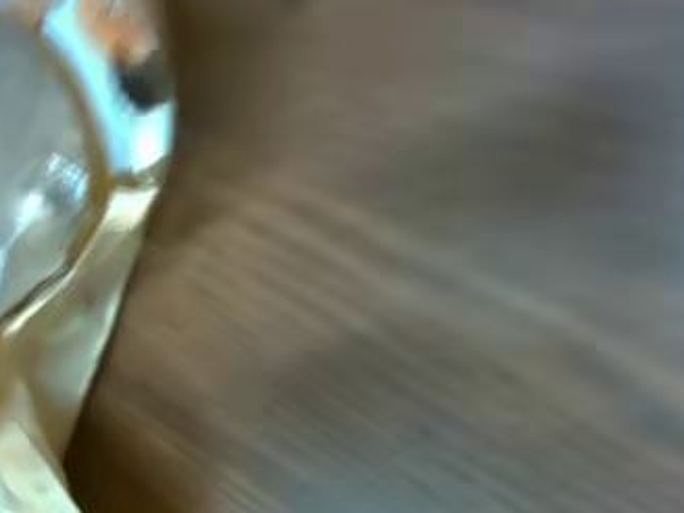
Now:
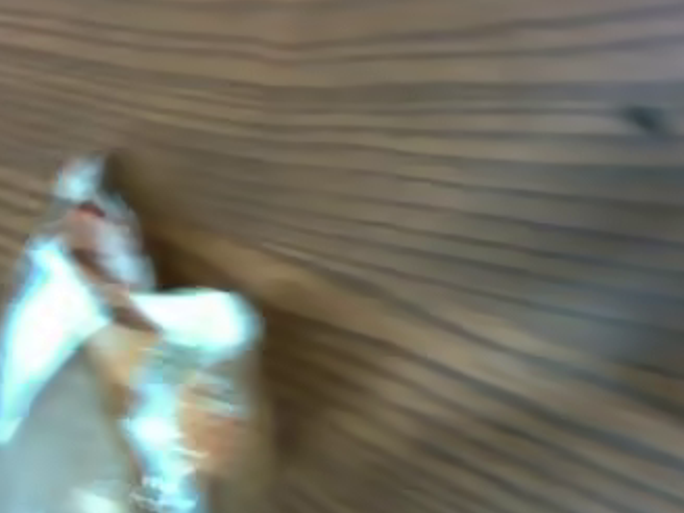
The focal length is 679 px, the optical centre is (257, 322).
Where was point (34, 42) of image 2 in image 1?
out of view
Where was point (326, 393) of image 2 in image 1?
hidden
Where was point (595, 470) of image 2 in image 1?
[241, 252]
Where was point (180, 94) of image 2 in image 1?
out of view
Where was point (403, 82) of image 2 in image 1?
out of view
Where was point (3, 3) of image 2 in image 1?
out of view
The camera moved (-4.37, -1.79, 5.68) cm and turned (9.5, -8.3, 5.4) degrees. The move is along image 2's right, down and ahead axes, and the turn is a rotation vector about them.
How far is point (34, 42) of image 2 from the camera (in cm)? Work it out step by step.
Match in image 1: out of view, so can't triangulate
Depth by eye ≈ 22.5 cm
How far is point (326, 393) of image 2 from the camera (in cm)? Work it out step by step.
Match in image 1: hidden, so can't triangulate
Depth by eye ≈ 16.5 cm
